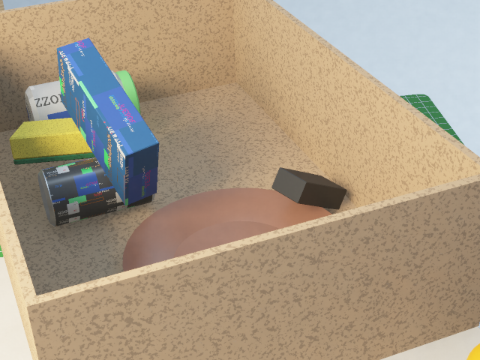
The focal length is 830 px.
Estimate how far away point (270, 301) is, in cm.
67.0
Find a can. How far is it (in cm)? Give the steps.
Location: (79, 192)
Endpoints: (89, 159), (102, 213)
Span in the image = √((102 − 89)² + (213 − 159)²) = 56 px
True span ≈ 6.4 cm
Distance = focal length × true span ÷ span in the image = 830 × 6.4 ÷ 56 = 94.9 cm
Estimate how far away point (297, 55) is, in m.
1.021
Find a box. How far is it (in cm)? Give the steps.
Location: (108, 121)
Endpoints: (63, 46), (154, 194)
Span in the image = √((154 − 63)² + (194 − 46)²) = 174 px
True span ≈ 18.8 cm
Distance = focal length × true span ÷ span in the image = 830 × 18.8 ÷ 174 = 89.7 cm
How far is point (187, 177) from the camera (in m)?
1.032
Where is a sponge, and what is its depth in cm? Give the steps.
Location: (49, 142)
Endpoints: (10, 144), (83, 137)
Span in the image = √((83 − 10)² + (144 − 137)²) = 73 px
True span ≈ 8.5 cm
Distance = focal length × true span ÷ span in the image = 830 × 8.5 ÷ 73 = 96.6 cm
